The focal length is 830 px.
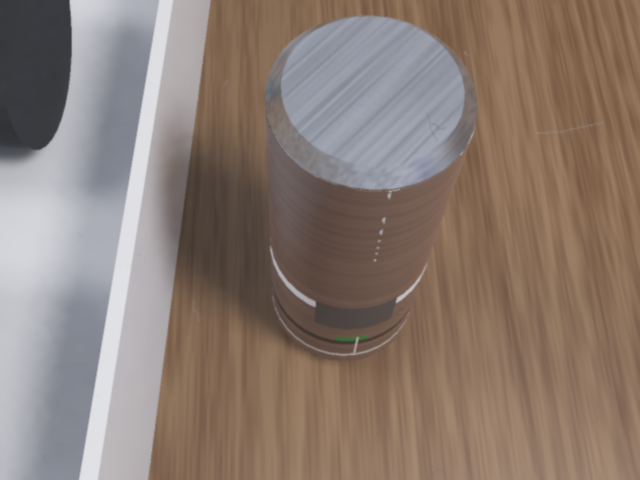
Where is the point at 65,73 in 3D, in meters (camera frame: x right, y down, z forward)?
(-0.108, -0.071, 0.351)

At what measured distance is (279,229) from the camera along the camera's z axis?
0.240 meters

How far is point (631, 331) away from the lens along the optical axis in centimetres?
32.0

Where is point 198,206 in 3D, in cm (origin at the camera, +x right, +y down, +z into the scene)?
(-5.0, -1.4, 33.8)

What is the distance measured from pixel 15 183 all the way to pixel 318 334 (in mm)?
144

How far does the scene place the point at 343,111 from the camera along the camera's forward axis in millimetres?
198

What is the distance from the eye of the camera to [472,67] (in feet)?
1.230

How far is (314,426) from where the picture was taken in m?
0.299

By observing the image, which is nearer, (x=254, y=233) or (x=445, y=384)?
(x=445, y=384)

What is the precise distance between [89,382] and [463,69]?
0.178 meters

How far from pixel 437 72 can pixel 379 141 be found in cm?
2.6

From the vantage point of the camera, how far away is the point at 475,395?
0.306 meters

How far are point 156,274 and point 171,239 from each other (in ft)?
0.098

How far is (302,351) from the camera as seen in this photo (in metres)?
0.311

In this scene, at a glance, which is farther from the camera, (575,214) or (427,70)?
(575,214)

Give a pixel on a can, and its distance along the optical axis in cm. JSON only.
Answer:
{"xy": [360, 176], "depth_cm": 19.3}

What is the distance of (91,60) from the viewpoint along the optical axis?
0.365 meters

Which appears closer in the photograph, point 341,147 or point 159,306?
point 341,147
